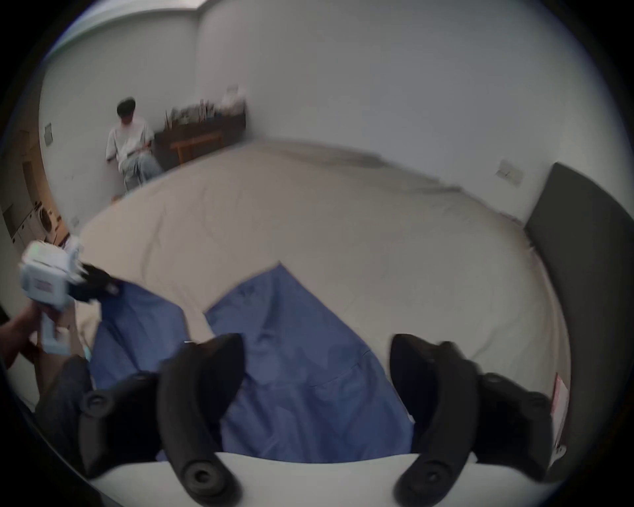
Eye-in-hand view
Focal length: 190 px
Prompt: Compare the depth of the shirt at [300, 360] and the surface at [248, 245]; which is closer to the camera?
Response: the shirt at [300, 360]

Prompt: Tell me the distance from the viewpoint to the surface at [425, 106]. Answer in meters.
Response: approximately 0.687 meters

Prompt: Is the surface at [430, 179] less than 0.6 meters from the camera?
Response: no

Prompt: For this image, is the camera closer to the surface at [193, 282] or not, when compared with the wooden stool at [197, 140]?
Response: yes

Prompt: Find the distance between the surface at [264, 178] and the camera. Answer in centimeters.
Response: approximately 67.2 centimeters

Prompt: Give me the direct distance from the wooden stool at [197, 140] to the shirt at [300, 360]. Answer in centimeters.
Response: approximately 148.0 centimeters

